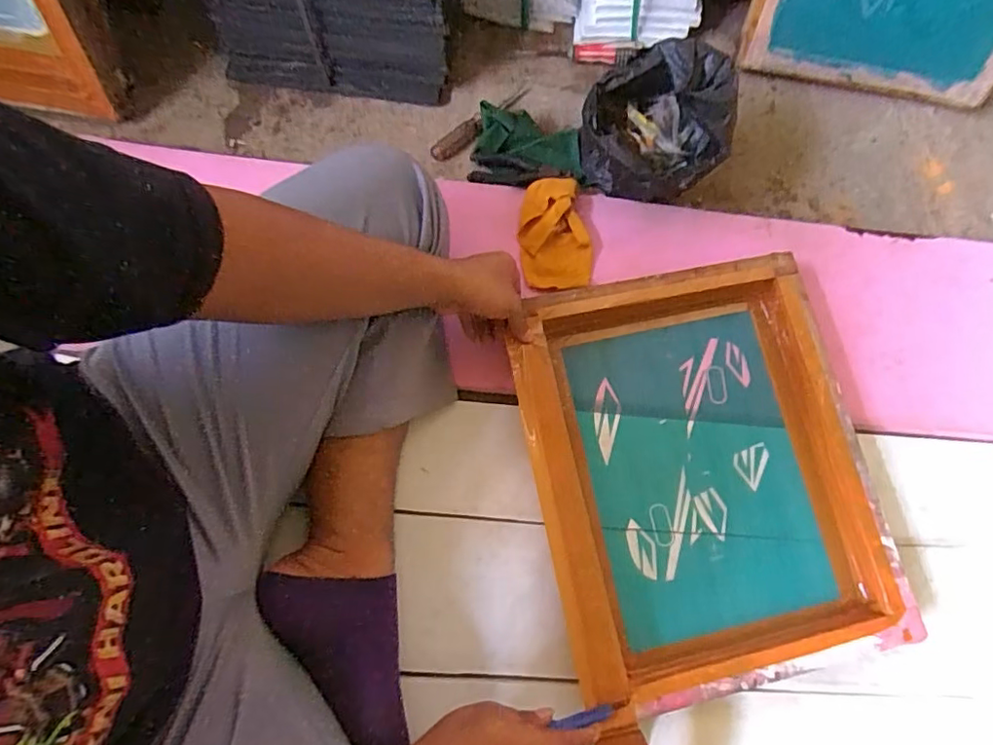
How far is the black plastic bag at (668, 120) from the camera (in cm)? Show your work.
Opposite edges: (662, 40), (662, 203)
Physical span: about 20.2 cm
Span in the image = 203 - 40 = 163 px
Focal length: about 560 px
Distance = focal length * physical span / span in the image = 560 * 20.2 / 163 = 69.4 cm
